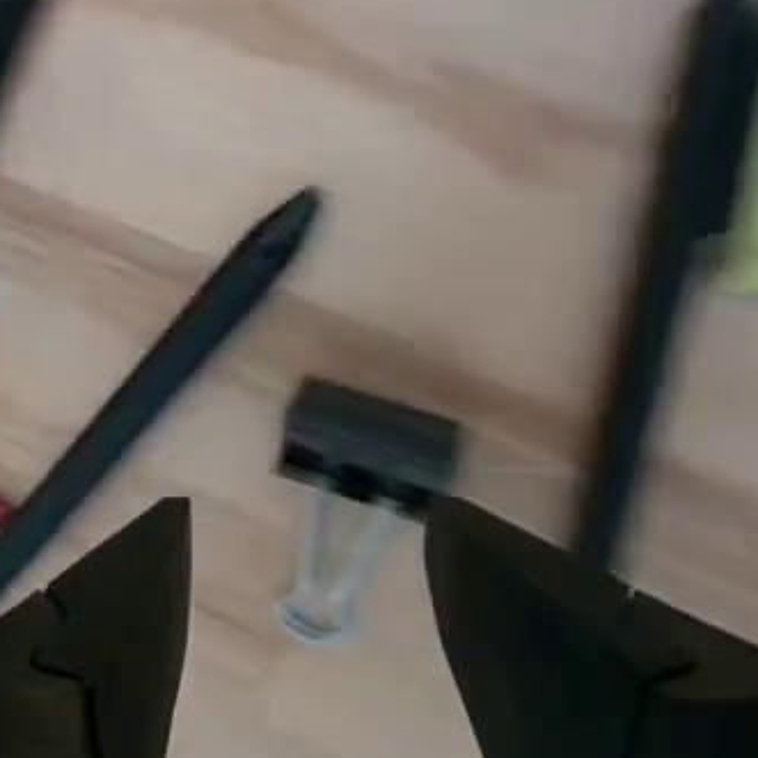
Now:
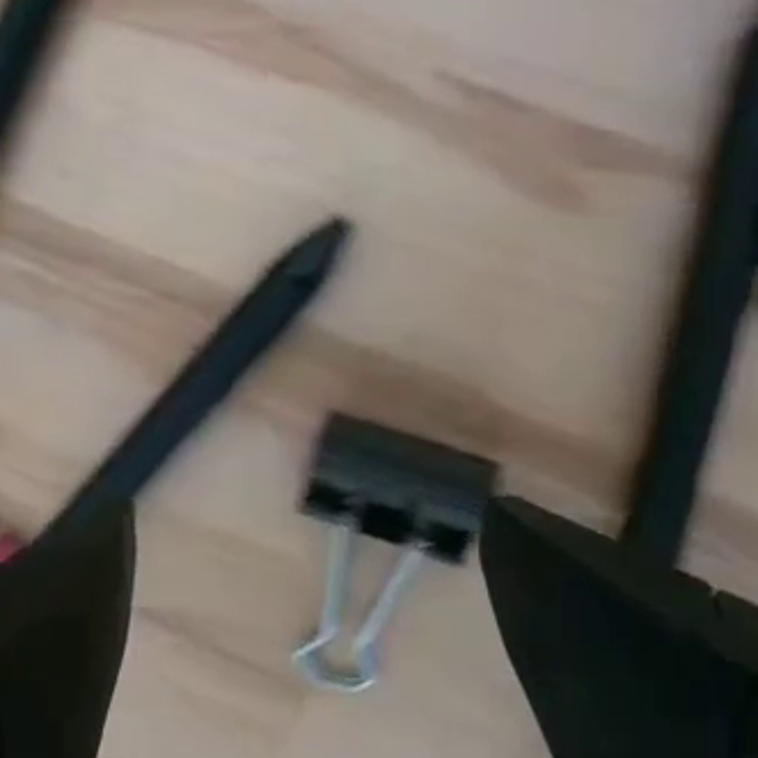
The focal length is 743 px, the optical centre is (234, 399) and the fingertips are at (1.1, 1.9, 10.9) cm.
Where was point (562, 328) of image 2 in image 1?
[525, 296]
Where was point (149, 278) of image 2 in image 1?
[132, 249]
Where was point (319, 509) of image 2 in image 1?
[294, 471]
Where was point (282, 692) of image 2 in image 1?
[260, 645]
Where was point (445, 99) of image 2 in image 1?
[416, 77]
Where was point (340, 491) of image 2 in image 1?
[313, 454]
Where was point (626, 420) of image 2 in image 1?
[585, 384]
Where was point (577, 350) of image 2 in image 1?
[540, 317]
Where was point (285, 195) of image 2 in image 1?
[261, 168]
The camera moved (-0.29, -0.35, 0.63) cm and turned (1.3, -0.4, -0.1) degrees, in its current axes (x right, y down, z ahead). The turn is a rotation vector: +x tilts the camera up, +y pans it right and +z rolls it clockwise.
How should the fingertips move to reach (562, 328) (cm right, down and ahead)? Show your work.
In image 1: (525, 296)
Lens distortion: small
Without the rotation = (525, 296) rotated by (-1.3, 0.4, 0.1) degrees = (530, 313)
Shift in x = 530 - 562 = -32 px
Pixels from centre = 530 - 234 = 296 px
Depth = (focal length * move right - pixels from centre * move ahead) / shift = (743 * (-0.29) - 296 * 0.63) / (-32) = (-215.47 - 186.48) / (-32) = -401.95 / (-32) = 12.6 cm
Right of the camera = (x - centre x) * depth / focal length = (562 - 234) * 12.6 / 743 = 5.6 cm
Down from the camera = (y - centre y) * depth / focal length = (328 - 399) * 12.6 / 743 = -1.2 cm
Offset = (right, down, depth) - fingertips = (5.6, -1.2, 12.6) - (1.1, 1.9, 10.9) = (4.5, -3.1, 1.7) cm
Between the fingers? no
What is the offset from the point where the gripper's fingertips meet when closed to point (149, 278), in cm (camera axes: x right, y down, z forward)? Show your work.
In image 1: (132, 249)
Lens distortion: small
Without the rotation = (132, 249) rotated by (-1.3, 0.4, 0.1) degrees = (138, 266)
Shift in y = 266 - 278 = -12 px
Pixels from centre = 266 - 399 = -133 px
Depth = (focal length * move down - pixels from centre * move ahead) / shift = (743 * (-0.35) - (-133) * 0.63) / (-12) = (-260.05 - (-83.79)) / (-12) = -176.26 / (-12) = 14.7 cm
Right of the camera = (x - centre x) * depth / focal length = (149 - 234) * 14.7 / 743 = -1.7 cm
Down from the camera = (y - centre y) * depth / focal length = (278 - 399) * 14.7 / 743 = -2.4 cm
Offset = (right, down, depth) - fingertips = (-1.7, -2.4, 14.7) - (1.1, 1.9, 10.9) = (-2.8, -4.3, 3.8) cm
Between the fingers? no
